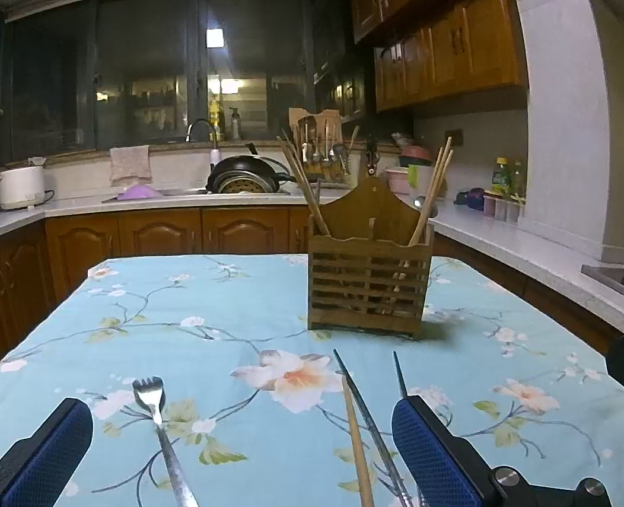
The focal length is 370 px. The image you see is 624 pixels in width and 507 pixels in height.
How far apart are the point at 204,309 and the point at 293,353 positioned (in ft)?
0.53

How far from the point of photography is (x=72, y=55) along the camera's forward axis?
5.538 feet

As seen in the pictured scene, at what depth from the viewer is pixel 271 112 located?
2033 millimetres

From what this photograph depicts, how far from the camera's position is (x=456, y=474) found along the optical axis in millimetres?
70

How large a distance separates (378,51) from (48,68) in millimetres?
2023

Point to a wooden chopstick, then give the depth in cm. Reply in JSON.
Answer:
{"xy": [363, 493], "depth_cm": 20.4}

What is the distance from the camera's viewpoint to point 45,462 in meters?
0.06

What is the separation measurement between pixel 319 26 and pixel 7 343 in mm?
2335

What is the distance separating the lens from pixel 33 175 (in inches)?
55.41

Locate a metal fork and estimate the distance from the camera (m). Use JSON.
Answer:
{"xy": [168, 458], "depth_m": 0.217}

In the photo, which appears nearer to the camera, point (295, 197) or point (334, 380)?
point (334, 380)

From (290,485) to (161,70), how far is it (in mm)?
2243

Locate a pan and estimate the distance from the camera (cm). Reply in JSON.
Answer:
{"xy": [245, 179], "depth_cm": 151.0}

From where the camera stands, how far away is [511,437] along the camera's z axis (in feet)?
0.83

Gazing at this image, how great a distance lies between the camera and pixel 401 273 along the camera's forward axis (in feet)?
1.37

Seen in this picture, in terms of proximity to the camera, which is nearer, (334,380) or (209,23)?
(334,380)

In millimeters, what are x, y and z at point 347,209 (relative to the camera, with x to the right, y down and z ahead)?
(46, -57, 470)

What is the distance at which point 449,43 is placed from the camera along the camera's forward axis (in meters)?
1.24

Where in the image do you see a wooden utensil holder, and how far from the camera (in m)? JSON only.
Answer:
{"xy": [369, 286], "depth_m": 0.427}

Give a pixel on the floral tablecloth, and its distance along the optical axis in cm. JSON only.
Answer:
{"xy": [257, 321], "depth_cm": 45.5}

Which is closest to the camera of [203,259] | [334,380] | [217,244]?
[334,380]

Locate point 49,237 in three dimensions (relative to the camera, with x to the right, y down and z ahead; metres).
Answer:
(-1.112, -0.099, 1.281)
